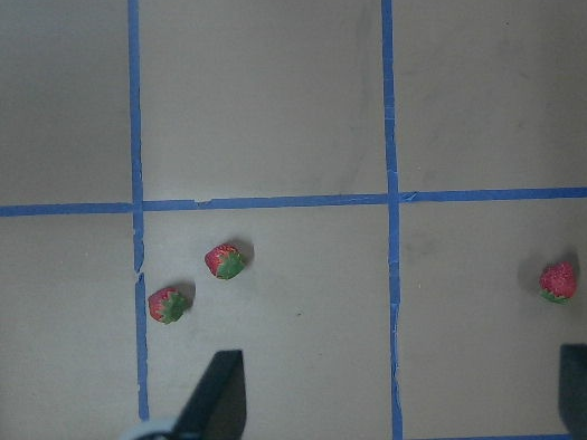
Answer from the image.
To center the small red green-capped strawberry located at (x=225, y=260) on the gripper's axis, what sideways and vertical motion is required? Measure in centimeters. Left by 13.6 cm, down by 5.3 cm
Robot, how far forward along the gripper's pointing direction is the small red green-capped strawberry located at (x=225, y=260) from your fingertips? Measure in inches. 11.9 in
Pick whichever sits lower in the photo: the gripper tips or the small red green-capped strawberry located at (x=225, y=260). The gripper tips
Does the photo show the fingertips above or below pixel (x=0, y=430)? Above
